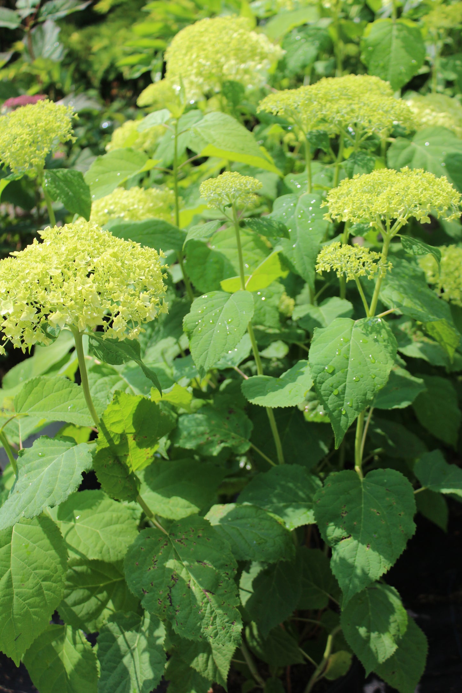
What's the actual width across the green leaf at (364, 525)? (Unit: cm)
about 9.0 cm
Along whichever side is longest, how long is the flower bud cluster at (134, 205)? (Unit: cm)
about 9.7 cm
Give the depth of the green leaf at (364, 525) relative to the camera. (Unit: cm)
about 60.2 cm
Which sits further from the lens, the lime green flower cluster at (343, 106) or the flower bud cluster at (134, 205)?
the flower bud cluster
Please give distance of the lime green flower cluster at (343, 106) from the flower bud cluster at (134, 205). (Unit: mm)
about 260 mm
